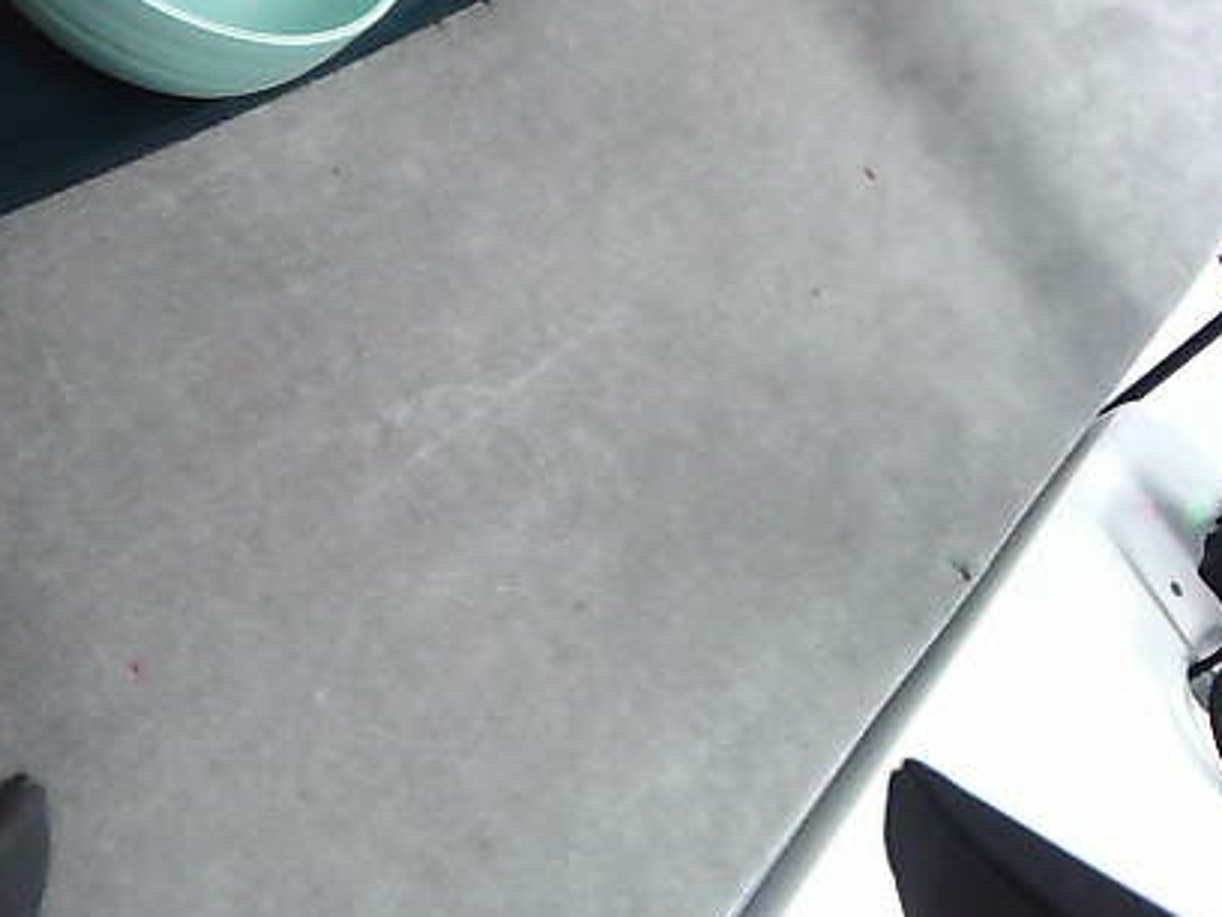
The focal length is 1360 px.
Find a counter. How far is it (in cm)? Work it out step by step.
Pixel: (537, 504)
Edge pixels: (120, 172), (777, 845)
Span in pixels = sqrt((777 - 120)^2 + (845 - 172)^2) = 941 px
Actual span ≈ 25.4 cm
Depth = focal length * actual span / span in pixels = 1360 * 25.4 / 941 = 36.7 cm
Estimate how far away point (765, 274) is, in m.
0.467
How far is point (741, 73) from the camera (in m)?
0.506
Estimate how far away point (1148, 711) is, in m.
0.465
